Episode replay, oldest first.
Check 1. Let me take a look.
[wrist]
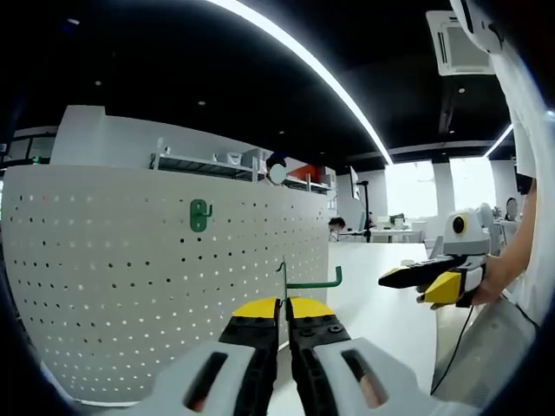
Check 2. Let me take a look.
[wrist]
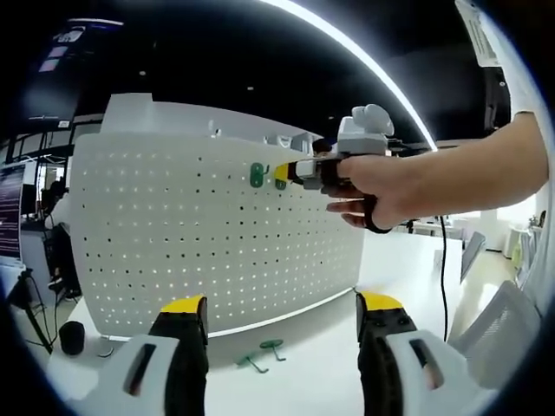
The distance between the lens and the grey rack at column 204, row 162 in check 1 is 7.4 ft.
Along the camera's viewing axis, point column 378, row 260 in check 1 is 3.6 ft out.
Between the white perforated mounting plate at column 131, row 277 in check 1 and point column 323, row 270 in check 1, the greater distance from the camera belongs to point column 323, row 270 in check 1.
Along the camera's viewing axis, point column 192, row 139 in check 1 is 8.4 ft out.
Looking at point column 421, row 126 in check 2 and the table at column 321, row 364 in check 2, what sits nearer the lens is the table at column 321, row 364 in check 2.
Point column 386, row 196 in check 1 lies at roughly 16.7 ft from the camera.
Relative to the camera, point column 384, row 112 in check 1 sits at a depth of 8.8 ft.
